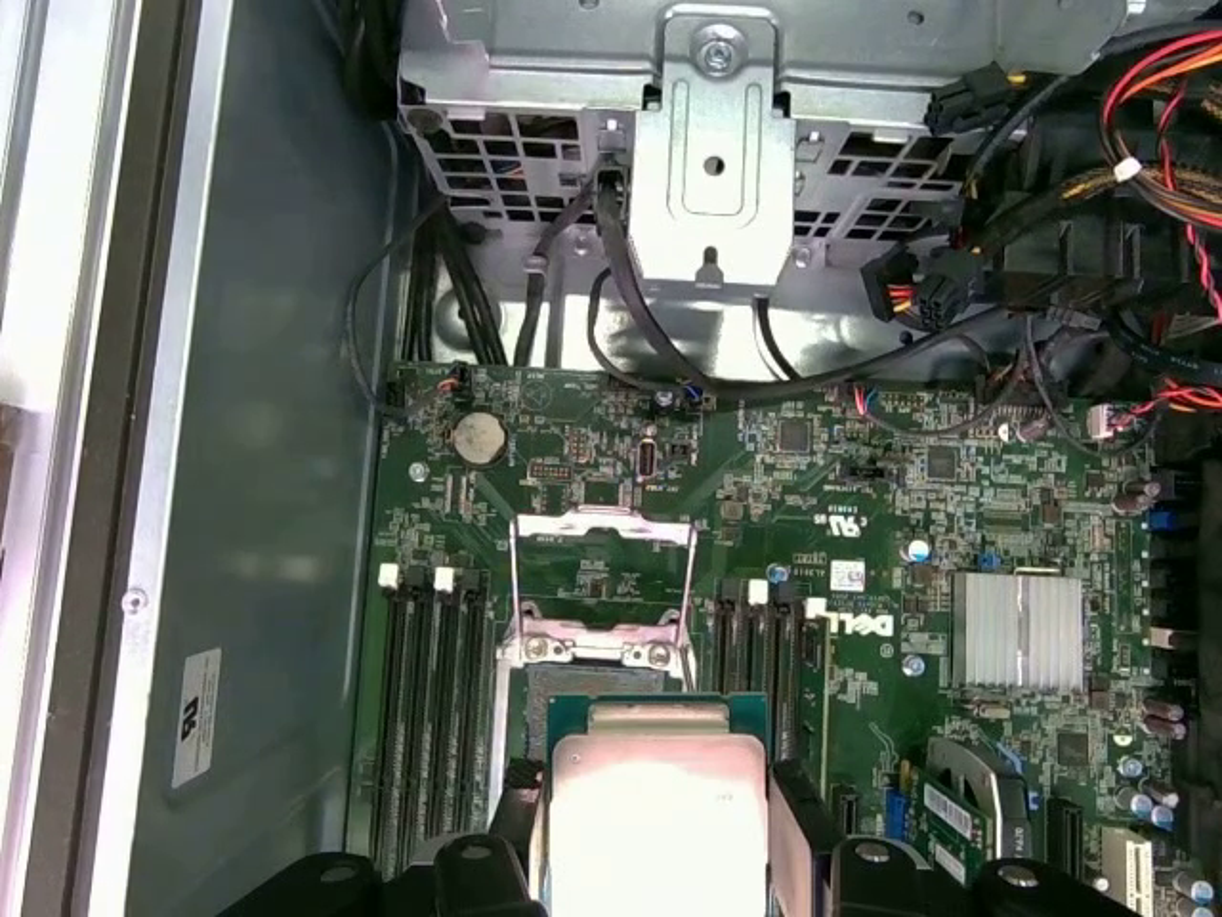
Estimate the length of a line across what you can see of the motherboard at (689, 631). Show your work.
True size ≈ 30.2 cm
Opposite edges: (366, 615), (1150, 655)
Size in pixels = √((1150 - 366)² + (655 - 615)²) = 785 px
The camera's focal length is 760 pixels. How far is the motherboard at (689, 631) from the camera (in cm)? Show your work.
Depth = focal length · true size / size in pixels = 760 · 30.2 / 785 = 29.2 cm
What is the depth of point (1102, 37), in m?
0.179
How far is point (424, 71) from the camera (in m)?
0.229
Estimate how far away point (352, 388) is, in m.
0.273
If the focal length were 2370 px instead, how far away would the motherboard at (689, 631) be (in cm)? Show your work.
Depth = focal length · true size / size in pixels = 2370 · 30.2 / 785 = 91.2 cm
